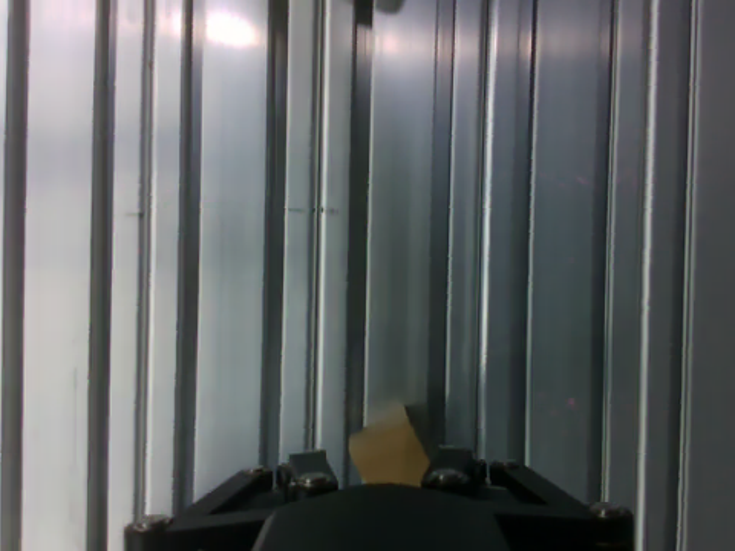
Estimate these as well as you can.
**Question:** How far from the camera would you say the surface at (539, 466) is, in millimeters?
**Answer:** 332 millimeters.

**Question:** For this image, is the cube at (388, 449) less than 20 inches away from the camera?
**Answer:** Yes.

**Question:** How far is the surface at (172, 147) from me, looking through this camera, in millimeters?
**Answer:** 330 millimeters.

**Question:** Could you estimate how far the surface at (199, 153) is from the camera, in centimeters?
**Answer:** 33.0 centimeters.

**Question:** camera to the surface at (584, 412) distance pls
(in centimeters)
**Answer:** 33.4 centimeters.

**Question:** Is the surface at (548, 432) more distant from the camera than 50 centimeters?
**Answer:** No.

